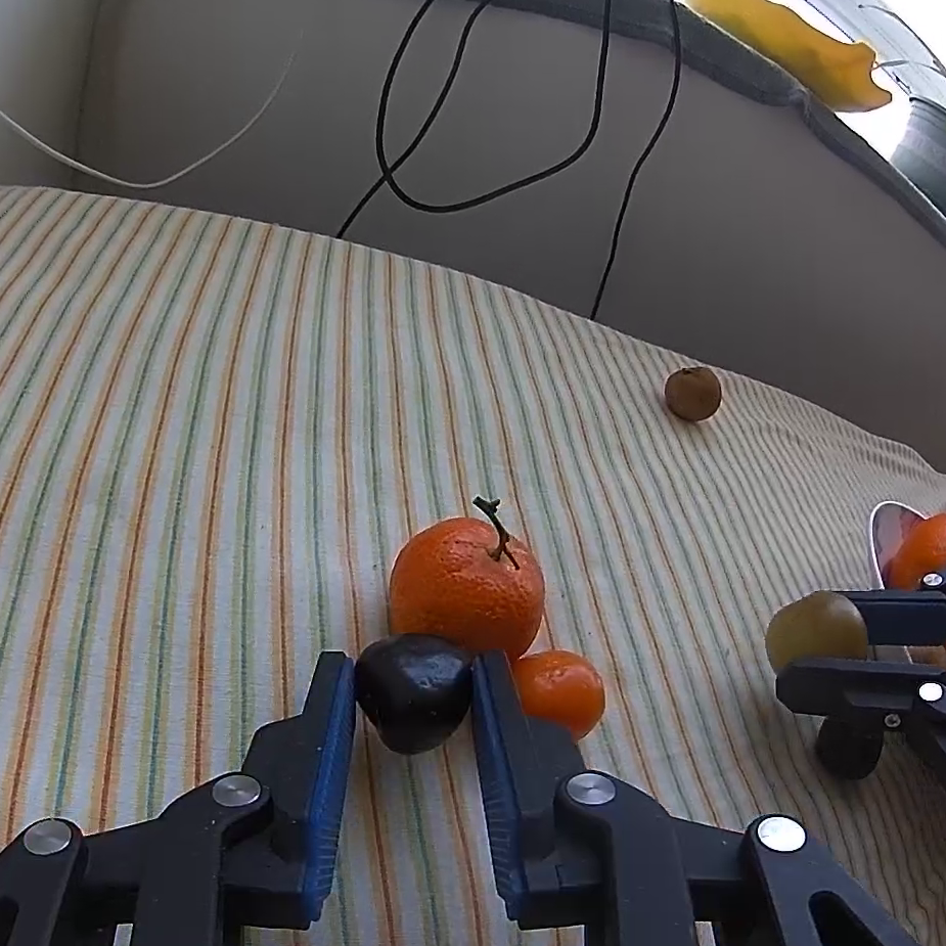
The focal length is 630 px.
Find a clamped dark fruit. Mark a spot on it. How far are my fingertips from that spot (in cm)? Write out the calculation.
Where the fingertips would meet: at (411, 674), depth ≈ 13.1 cm
Clamped dark fruit: at (416, 692), depth ≈ 11.4 cm
Forward = object depth − fingertip depth = 11.4 − 13.1 = -1.7 cm
Right of the fingertips ≈ 0.1 cm
Down from the fingertips ≈ -0.1 cm
Distance = √(forward² + right² + down²) = √((-1.7)² + 0.1² + (-0.1)²) = 1.7 cm
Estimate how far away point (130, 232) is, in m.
0.222
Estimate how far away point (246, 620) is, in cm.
13.7
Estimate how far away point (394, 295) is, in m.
0.250
